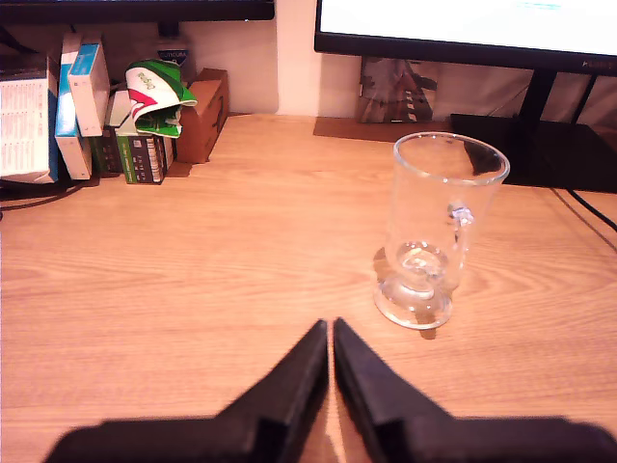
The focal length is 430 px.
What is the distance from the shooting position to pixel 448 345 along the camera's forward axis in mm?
280

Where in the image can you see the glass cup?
(434,227)

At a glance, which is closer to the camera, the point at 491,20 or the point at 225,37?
the point at 491,20

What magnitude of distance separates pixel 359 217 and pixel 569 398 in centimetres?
21.2

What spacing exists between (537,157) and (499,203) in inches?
5.00

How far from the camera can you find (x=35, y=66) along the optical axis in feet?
1.355

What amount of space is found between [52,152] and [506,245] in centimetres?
39.8

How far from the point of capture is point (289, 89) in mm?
577

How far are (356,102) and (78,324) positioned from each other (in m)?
0.442

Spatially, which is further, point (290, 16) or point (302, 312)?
point (290, 16)

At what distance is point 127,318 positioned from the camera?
283 millimetres

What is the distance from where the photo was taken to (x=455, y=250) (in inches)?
9.88

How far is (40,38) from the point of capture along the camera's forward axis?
1.670 ft

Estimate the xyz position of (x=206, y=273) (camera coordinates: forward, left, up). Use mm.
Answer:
(322, 83, -24)

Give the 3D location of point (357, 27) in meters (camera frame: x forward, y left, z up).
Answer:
(0.434, -0.037, 0.212)

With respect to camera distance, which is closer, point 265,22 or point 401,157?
point 401,157

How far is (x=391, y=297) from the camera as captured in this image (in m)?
0.306

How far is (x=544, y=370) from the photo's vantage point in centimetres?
26.9
